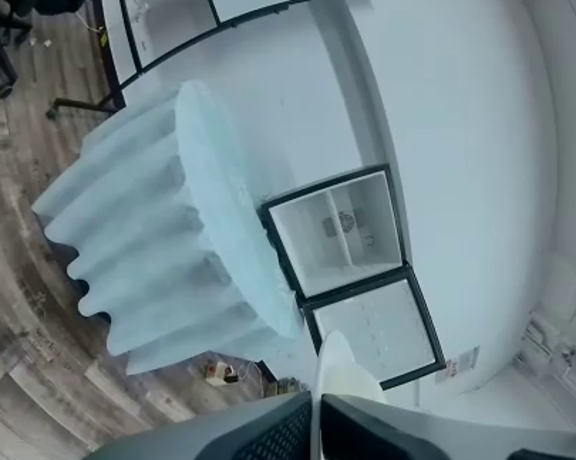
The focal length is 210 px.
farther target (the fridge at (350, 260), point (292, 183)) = point (292, 183)
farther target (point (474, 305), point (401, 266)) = point (474, 305)
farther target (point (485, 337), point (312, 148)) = point (485, 337)
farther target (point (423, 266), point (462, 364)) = point (462, 364)
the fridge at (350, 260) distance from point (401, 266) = 0.21 meters
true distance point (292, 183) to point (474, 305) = 1.77 meters
